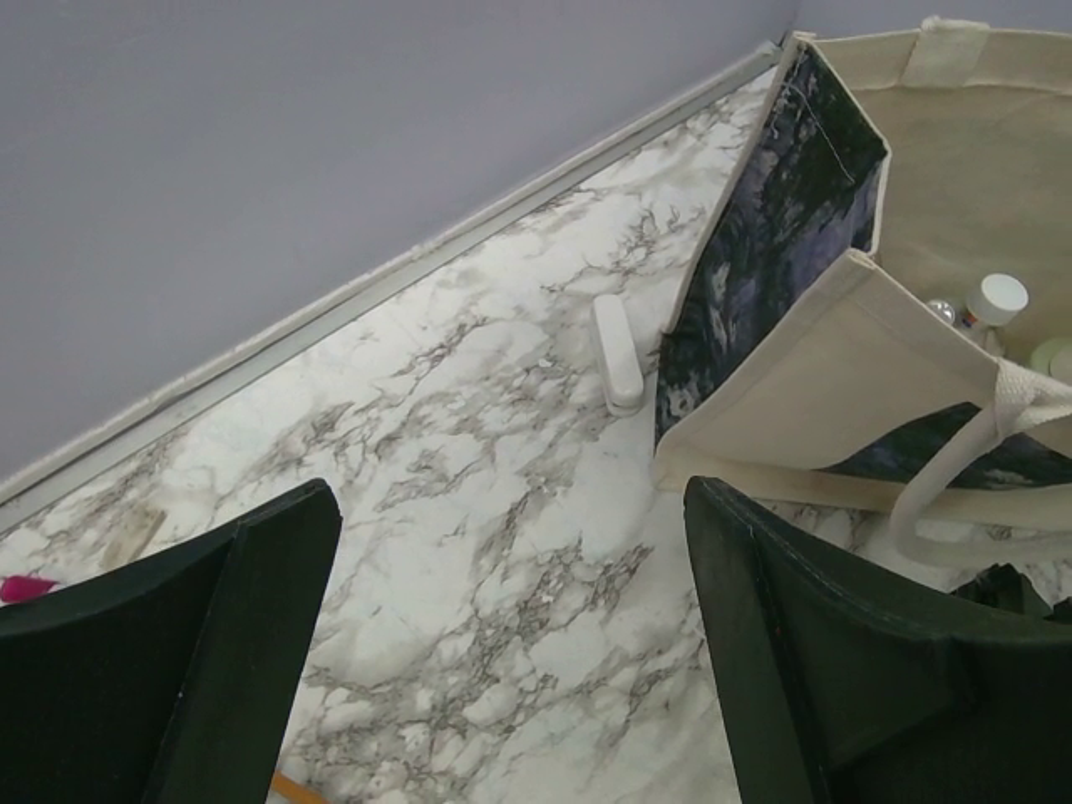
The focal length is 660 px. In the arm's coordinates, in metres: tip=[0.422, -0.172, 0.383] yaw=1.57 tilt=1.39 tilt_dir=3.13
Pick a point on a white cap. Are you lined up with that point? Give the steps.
White cap: pixel (999, 297)
Spot straight below the gripper: (520, 689)
Offset right in the picture ≈ 0.311 m
Offset up in the picture ≈ 0.211 m
Picture right, in the arm's axes = (cos(yaw), sin(yaw)) = (cos(1.57), sin(1.57)) = (0.001, 1.000)
Picture up, in the arm's axes = (-sin(yaw), cos(yaw)) = (-1.000, 0.001)
Move = offset right × picture right + offset up × picture up = 0.311 × (0.001, 1.000) + 0.211 × (-1.000, 0.001) = (-0.211, 0.311) m
Target = tip + move = (0.422, -0.172) + (-0.211, 0.311) = (0.211, 0.139) m
Distance to move = √((-0.211)² + 0.311²) = 0.376 m
Lined up (within 0.02 m)? 0.376 ≥ 0.02, so no
